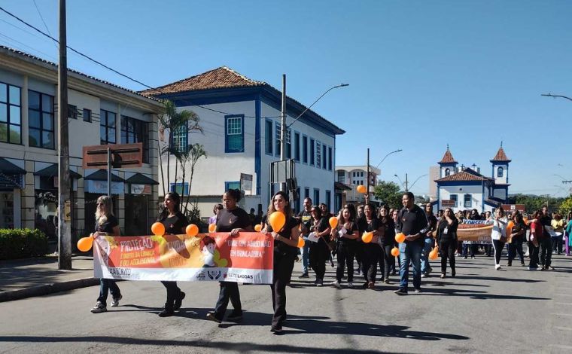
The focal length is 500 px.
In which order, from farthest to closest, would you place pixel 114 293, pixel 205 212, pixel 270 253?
1. pixel 205 212
2. pixel 114 293
3. pixel 270 253

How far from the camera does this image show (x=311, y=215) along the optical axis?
1179cm

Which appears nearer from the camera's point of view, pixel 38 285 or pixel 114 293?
pixel 114 293

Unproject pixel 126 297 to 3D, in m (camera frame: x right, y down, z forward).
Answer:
(-2.89, 2.18, 9.06)

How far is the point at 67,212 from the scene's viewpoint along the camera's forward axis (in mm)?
12719

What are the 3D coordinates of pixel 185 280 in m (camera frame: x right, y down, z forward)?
(-1.47, 1.51, 7.32)

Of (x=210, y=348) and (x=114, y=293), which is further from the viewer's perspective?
(x=114, y=293)

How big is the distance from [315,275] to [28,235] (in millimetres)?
8937

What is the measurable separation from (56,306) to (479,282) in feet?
29.0

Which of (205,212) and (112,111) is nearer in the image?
(112,111)

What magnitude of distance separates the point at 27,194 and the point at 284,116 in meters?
10.7

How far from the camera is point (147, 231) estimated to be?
2578 cm

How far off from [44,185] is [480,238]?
650 inches

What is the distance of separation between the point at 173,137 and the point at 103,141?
7.24 m

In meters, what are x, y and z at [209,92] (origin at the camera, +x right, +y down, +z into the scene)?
(-4.79, -5.31, 31.48)

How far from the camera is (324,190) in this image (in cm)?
4522

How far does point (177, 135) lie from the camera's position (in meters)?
31.9

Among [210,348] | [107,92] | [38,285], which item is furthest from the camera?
[107,92]

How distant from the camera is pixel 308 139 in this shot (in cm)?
4141

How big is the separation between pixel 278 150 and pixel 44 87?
17.4m

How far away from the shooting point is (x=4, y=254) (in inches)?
561

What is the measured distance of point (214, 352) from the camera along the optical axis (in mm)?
5473

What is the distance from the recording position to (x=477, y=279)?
39.5ft
